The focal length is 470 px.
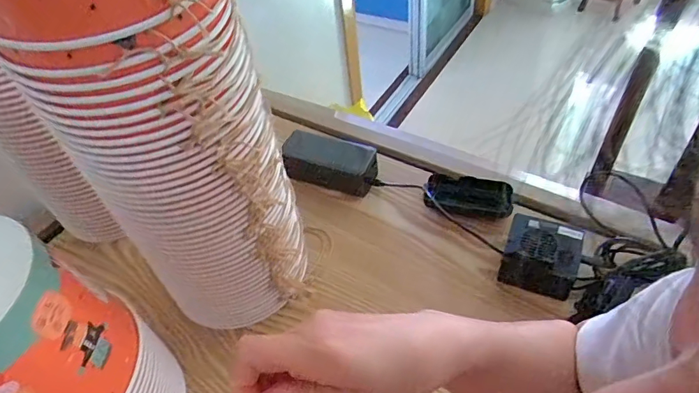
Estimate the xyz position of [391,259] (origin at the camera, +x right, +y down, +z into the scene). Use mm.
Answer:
(51, 77, 568)

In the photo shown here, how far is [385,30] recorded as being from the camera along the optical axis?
7.317 feet

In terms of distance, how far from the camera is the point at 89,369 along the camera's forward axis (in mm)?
341

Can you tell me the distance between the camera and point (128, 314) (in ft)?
1.336

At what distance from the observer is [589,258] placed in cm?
51.7

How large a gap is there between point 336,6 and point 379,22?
3.284 feet

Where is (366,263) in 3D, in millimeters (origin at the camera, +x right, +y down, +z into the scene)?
(20, 81, 568)

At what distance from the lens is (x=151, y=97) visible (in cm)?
30.2

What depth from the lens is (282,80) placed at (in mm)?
1741

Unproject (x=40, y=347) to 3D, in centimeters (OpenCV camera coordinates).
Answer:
(-20.0, 9.8, 30.3)

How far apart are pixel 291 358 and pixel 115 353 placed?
195mm

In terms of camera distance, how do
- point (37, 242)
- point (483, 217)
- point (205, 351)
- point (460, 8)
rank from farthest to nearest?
point (460, 8), point (483, 217), point (205, 351), point (37, 242)

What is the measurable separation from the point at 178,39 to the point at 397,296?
0.368 meters

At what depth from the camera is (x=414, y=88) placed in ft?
7.007

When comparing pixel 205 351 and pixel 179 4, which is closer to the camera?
pixel 179 4

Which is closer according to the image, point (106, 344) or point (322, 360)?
point (322, 360)

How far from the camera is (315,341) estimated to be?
251 mm

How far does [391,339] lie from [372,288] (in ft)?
0.923

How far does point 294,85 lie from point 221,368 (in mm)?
1382

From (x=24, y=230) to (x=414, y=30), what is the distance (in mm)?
2036

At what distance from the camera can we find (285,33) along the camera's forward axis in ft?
5.059

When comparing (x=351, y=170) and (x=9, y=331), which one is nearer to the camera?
(x=9, y=331)

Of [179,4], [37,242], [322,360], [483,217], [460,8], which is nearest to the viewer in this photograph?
[322,360]
